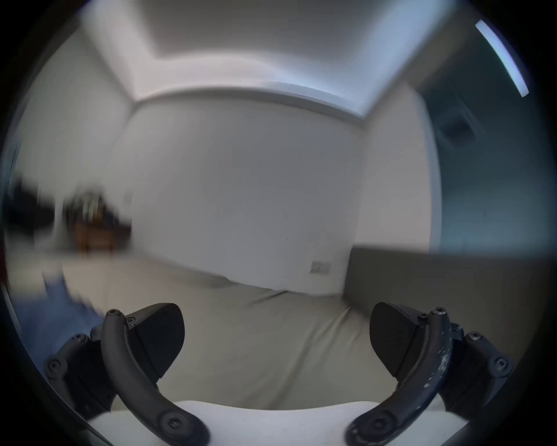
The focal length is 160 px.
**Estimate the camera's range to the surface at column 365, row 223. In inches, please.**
Its depth is about 46.3 in.

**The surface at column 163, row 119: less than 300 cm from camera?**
yes

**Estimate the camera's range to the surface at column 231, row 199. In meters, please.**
About 1.403 m.

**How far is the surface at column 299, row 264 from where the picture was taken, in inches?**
It's about 54.5 in away.

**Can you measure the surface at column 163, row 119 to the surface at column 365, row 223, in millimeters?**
Roughly 2472 mm.

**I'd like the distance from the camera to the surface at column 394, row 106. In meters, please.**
It's roughly 0.804 m from the lens.

